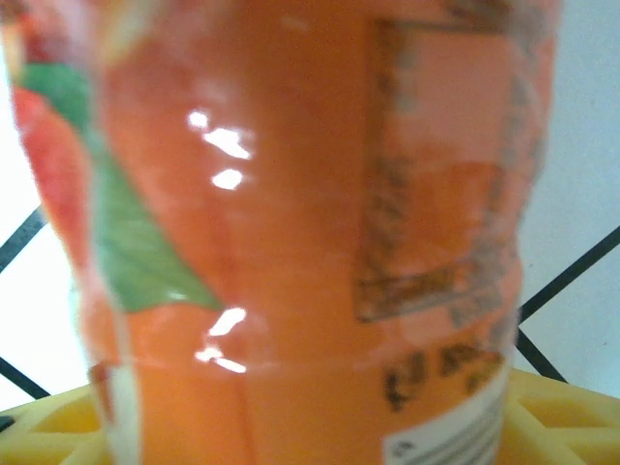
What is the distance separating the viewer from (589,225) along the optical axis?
0.303 ft

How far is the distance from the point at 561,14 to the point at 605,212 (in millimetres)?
47

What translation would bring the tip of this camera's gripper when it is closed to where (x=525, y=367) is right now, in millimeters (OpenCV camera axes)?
(56, 1, 8)

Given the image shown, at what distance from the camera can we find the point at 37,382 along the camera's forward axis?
0.098 m

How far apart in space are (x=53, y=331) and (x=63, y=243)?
2.4 centimetres

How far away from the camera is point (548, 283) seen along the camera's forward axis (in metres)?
0.096

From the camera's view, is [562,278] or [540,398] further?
[562,278]

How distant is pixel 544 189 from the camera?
9.0 centimetres

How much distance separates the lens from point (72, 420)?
0.221 feet

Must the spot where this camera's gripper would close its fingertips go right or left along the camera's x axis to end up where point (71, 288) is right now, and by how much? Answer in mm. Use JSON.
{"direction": "left", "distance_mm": 60}

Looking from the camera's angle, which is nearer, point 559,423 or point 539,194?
point 559,423

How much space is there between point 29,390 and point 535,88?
144 millimetres

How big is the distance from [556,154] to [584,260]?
2.8 centimetres

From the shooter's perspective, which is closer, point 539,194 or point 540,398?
point 540,398

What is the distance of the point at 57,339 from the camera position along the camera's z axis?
95 mm

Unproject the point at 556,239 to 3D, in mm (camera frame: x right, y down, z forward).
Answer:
(61, 1, 93)

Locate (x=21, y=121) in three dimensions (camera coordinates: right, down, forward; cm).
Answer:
(-6.2, -2.5, 8.1)

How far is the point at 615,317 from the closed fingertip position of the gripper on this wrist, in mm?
79

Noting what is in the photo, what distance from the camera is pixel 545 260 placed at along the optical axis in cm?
9.4

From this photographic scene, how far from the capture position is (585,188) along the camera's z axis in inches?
3.55

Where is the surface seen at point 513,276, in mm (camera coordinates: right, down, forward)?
(51, 10, 95)

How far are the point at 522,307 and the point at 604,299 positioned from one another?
0.021 meters

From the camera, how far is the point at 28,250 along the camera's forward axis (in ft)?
0.293
